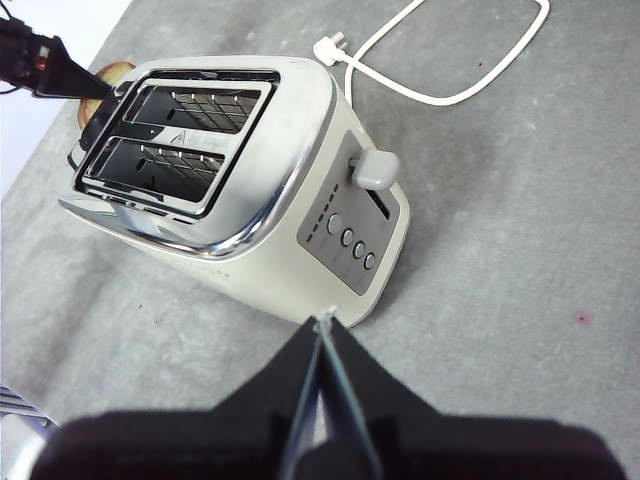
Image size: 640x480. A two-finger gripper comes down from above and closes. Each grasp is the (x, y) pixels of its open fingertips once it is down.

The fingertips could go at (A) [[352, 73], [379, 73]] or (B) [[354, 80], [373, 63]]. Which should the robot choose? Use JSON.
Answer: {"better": "B", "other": "finger_hits_object"}

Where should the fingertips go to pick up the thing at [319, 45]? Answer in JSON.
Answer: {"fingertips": [[363, 86], [381, 69]]}

